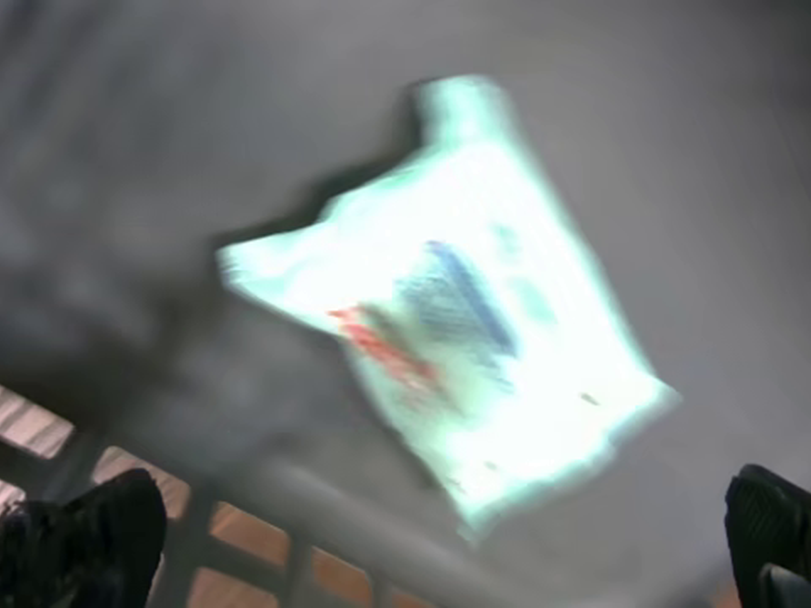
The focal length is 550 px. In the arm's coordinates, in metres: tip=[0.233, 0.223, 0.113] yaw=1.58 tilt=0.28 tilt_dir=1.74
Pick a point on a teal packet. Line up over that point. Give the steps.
Teal packet: pixel (440, 271)
Spot straight below the gripper: (371, 309)
Gap right in the image ~ 0.022 m
Gap up in the image ~ 0.011 m
Image right, in the arm's axes = (cos(yaw), sin(yaw)) = (cos(1.58), sin(1.58)) = (-0.009, 1.000)
Image up, in the arm's axes = (-sin(yaw), cos(yaw)) = (-1.000, -0.009)
Move = gap right * image right + gap up * image up = 0.022 * (-0.009, 1.000) + 0.011 * (-1.000, -0.009) = (-0.011, 0.022) m
Target = tip + move = (0.233, 0.223) + (-0.011, 0.022) = (0.222, 0.245) m
Distance to move = sqrt((-0.011)**2 + 0.022**2) = 0.025 m
Lined up before the move (within 0.02 m)? 0.025 >= 0.02, so no
